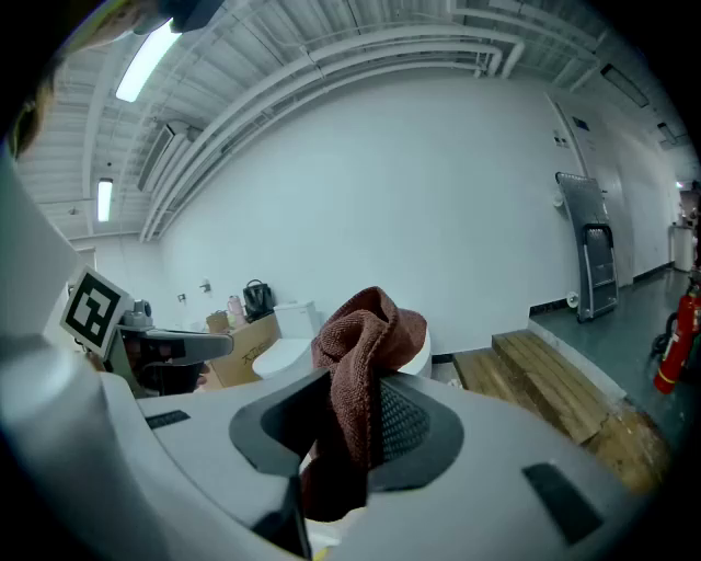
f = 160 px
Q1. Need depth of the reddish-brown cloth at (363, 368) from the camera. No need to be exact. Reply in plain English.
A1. Roughly 9 centimeters.

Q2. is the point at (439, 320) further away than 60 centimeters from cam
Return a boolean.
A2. true

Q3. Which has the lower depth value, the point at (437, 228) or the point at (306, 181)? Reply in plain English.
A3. The point at (437, 228).

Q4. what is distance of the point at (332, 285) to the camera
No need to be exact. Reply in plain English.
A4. I'd estimate 137 centimeters.

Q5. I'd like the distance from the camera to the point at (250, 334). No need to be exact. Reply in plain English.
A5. Depth: 118 centimeters.

